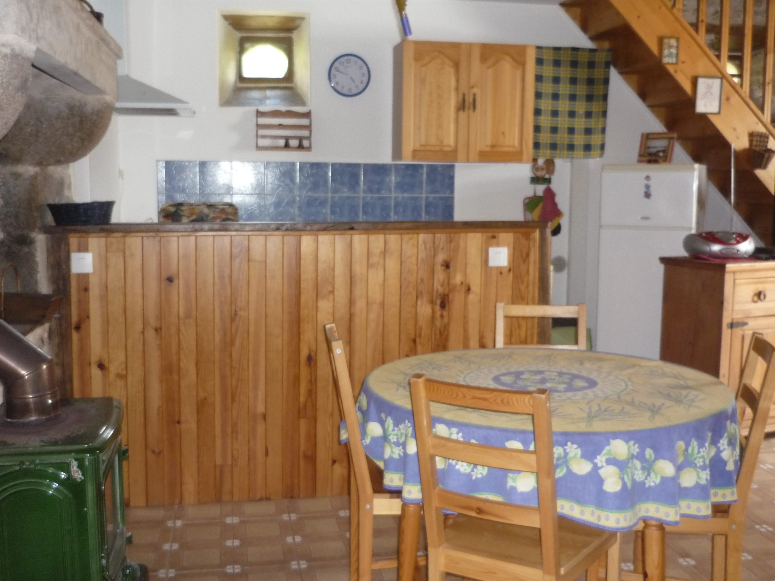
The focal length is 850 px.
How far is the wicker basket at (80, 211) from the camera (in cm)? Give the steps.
Opposite edges: (46, 205), (114, 202)
True size ≈ 28.4 cm
Size in the image = sqrt((114 - 46)^2 + (205 - 202)^2) = 68 px
Depth = focal length * true size / size in the image = 850 * 28.4 / 68 = 355.0 cm
